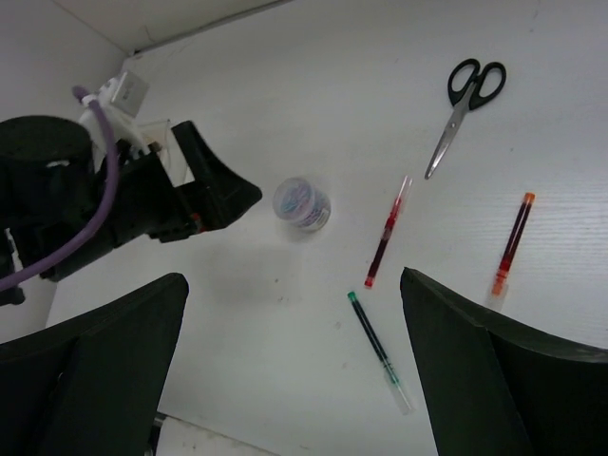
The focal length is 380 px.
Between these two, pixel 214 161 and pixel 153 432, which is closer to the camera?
pixel 214 161

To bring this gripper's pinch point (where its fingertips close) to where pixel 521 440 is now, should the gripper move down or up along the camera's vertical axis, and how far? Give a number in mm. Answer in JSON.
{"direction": "down", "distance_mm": 20}

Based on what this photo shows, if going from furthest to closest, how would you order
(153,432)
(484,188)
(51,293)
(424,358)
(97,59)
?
(97,59) > (51,293) > (153,432) > (484,188) > (424,358)

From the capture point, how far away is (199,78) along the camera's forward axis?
717 millimetres

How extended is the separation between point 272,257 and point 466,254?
251 millimetres

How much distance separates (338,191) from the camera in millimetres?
503

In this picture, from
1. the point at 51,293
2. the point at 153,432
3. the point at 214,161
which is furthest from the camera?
the point at 51,293

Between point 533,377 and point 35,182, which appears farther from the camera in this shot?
point 35,182

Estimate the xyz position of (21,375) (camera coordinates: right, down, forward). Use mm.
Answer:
(-49, 25, 64)

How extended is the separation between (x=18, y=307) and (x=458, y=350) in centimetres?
88.6

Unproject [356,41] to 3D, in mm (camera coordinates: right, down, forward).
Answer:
(76, -283, 558)

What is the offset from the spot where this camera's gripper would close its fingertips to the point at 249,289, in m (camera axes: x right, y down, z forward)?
(-0.074, 0.063, 0.378)

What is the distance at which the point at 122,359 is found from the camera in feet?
0.321

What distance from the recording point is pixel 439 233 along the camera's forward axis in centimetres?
42.5

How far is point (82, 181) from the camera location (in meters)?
0.249

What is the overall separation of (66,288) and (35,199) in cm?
59.4

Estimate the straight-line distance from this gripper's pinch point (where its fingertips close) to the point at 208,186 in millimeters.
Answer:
213

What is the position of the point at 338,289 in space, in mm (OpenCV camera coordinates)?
(41, 72, 465)

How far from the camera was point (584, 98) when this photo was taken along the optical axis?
1.284ft

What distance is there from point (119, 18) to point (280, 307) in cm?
74.1

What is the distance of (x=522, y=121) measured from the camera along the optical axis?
1.360 feet

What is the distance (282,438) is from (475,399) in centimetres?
42.4

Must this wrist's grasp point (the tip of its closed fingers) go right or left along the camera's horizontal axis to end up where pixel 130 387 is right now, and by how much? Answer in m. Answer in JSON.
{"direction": "left", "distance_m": 0.043}

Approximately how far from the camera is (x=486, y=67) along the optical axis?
444 millimetres

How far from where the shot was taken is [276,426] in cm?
45.4

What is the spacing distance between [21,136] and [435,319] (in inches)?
10.48

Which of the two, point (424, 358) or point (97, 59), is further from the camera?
point (97, 59)
